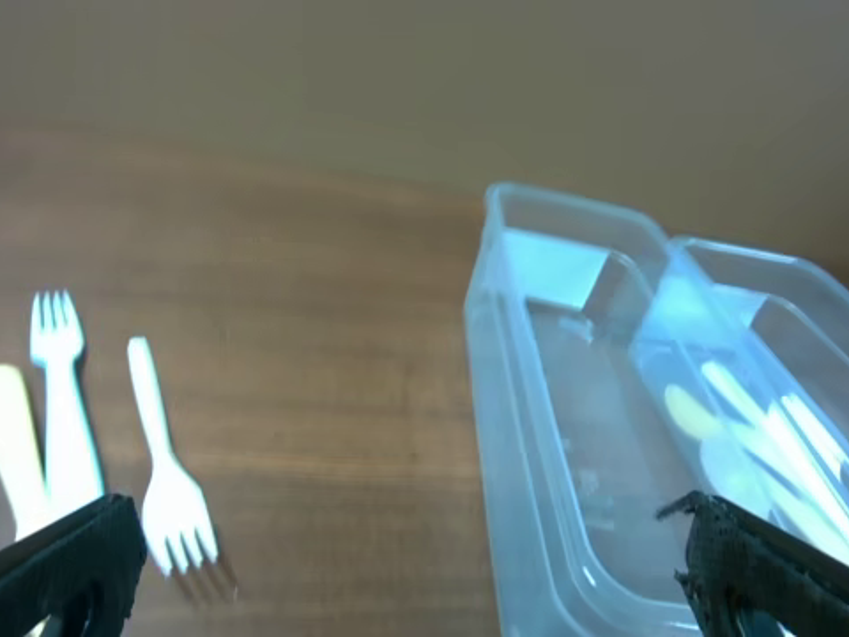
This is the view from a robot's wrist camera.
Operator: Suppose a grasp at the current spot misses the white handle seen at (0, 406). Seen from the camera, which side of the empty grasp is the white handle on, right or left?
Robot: left
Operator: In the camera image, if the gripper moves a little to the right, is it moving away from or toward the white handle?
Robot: away from
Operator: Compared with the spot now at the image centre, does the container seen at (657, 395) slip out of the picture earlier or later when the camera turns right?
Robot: later
